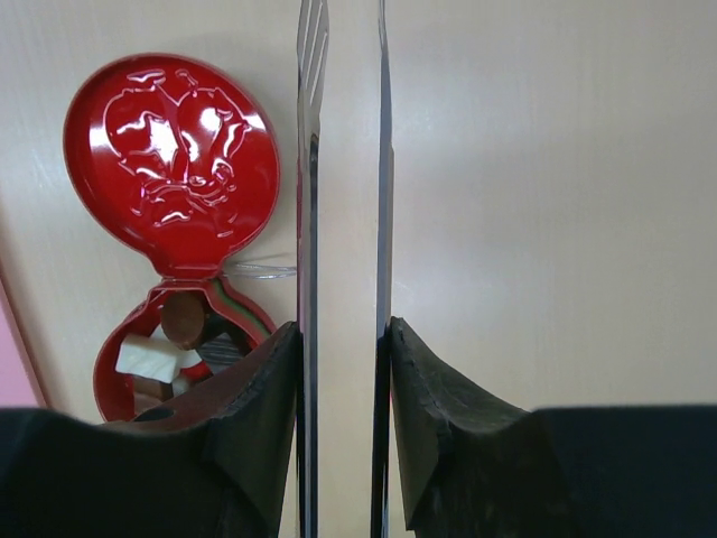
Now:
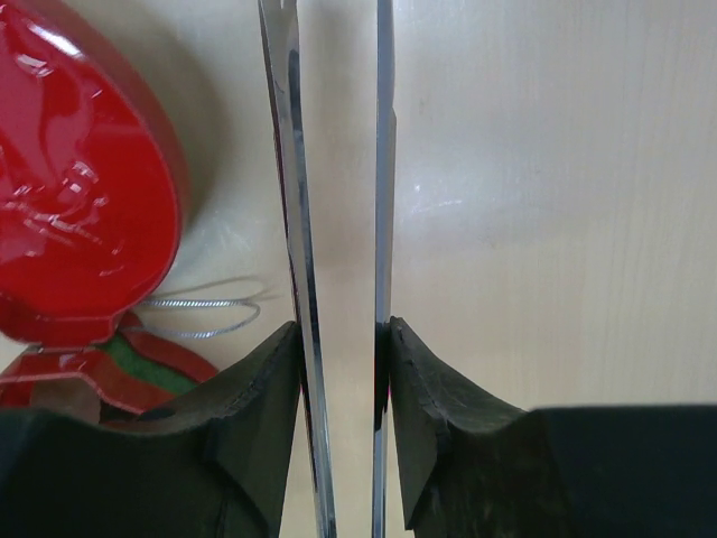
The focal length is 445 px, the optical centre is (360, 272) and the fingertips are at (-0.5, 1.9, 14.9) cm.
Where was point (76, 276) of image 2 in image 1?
[203, 236]
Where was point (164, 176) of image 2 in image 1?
[270, 173]
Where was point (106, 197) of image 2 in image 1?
[235, 186]
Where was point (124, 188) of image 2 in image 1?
[247, 180]
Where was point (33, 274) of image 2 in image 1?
[178, 232]
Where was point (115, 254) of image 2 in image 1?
[230, 223]
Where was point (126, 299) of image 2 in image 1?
[230, 252]
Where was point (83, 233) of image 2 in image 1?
[216, 208]
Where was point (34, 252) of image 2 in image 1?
[184, 217]
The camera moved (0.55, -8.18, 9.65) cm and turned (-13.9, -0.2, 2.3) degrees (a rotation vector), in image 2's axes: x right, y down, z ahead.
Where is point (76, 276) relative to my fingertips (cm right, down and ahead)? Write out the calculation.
In image 1: (203, 236)
Lens distortion: small
With the camera's turn undone = (203, 236) rotated by (13.9, 0.2, -2.3) degrees = (193, 130)
Parallax in y = 130 - 276 = -146 px
Pixels from centre = 130 - 272 = -142 px
Depth = (focal length · move down - pixels from centre · move ahead) / parallax = (445 · (-8.18) - (-142) · 9.65) / (-146) = (-3640.1 - (-1370.3)) / (-146) = -2269.8 / (-146) = 15.5 cm
Right of the camera = (x - centre x) · depth / focal length = (76 - 360) · 15.5 / 445 = -9.9 cm
Down from the camera = (y - centre y) · depth / focal length = (276 - 272) · 15.5 / 445 = 0.1 cm
Offset = (right, down, depth) - fingertips = (-9.9, 0.1, 15.5) - (-0.5, 1.9, 14.9) = (-9.4, -1.8, 0.6) cm
Between the fingers? no
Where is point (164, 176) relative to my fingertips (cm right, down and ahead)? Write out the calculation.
In image 1: (270, 173)
Lens distortion: small
With the camera's turn undone = (270, 173) rotated by (13.9, 0.2, -2.3) degrees = (257, 55)
Parallax in y = 55 - 176 = -121 px
Pixels from centre = 55 - 272 = -217 px
Depth = (focal length · move down - pixels from centre · move ahead) / parallax = (445 · (-8.18) - (-217) · 9.65) / (-121) = (-3640.1 - (-2094.05)) / (-121) = -1546.05 / (-121) = 12.8 cm
Right of the camera = (x - centre x) · depth / focal length = (164 - 360) · 12.8 / 445 = -5.6 cm
Down from the camera = (y - centre y) · depth / focal length = (176 - 272) · 12.8 / 445 = -2.8 cm
Offset = (right, down, depth) - fingertips = (-5.6, -2.8, 12.8) - (-0.5, 1.9, 14.9) = (-5.1, -4.7, -2.1) cm
Between the fingers? no
